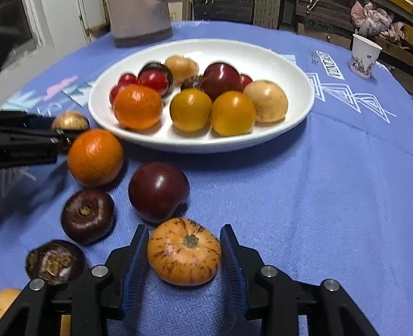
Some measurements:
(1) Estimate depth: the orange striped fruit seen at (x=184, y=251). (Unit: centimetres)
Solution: ~9.9 centimetres
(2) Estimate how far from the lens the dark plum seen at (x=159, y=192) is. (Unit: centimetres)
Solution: ~12.6 centimetres
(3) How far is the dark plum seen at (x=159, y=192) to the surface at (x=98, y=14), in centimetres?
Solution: ~175.7 centimetres
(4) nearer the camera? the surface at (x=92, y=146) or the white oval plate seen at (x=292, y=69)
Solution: The surface at (x=92, y=146)
